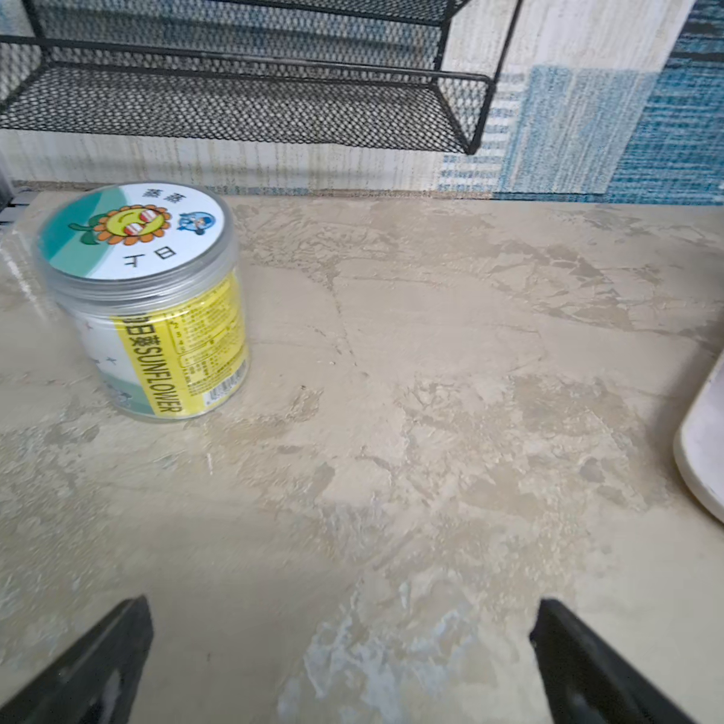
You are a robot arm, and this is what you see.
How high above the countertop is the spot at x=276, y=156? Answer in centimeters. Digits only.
2.2
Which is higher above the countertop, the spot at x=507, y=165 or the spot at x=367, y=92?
spot at x=367, y=92
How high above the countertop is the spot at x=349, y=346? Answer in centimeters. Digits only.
0.0
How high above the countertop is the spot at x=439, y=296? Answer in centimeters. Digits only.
0.0
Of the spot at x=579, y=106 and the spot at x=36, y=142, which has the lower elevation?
spot at x=36, y=142
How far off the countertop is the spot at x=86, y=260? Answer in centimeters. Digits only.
8.6
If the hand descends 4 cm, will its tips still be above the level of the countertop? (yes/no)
yes
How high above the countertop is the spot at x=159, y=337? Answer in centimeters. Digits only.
5.7
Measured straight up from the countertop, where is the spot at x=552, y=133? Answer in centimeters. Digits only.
4.7
